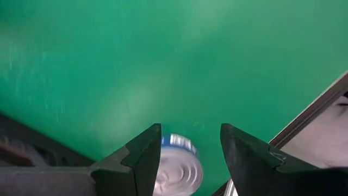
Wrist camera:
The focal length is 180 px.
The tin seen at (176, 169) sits 133 millimetres from the gripper's fingertips.
